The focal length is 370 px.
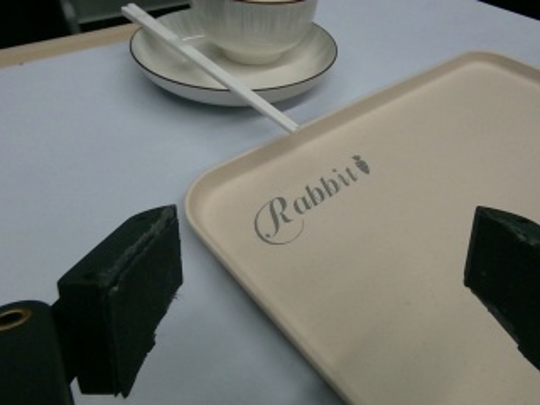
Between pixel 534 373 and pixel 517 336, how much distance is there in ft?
0.39

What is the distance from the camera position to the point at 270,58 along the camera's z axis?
13.29 inches

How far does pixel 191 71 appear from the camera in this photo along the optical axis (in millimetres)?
333

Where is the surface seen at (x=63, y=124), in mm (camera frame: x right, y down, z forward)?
(-159, -61, 291)

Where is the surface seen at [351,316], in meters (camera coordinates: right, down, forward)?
(0.041, 0.057, 0.181)

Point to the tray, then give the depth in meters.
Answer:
[441, 220], 0.226 meters

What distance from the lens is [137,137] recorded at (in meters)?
0.28

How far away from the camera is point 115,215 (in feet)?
0.75

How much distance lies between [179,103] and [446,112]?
23.2 centimetres

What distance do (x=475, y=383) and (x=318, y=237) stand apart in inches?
4.16

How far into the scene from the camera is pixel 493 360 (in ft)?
0.54

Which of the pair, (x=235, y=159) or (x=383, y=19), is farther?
(x=383, y=19)

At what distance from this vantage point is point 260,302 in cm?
17.7

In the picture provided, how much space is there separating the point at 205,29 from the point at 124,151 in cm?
13.1

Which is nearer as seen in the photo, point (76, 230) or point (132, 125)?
point (76, 230)

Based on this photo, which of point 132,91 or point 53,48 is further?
point 53,48

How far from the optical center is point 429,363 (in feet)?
0.54

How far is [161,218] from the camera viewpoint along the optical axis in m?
0.09
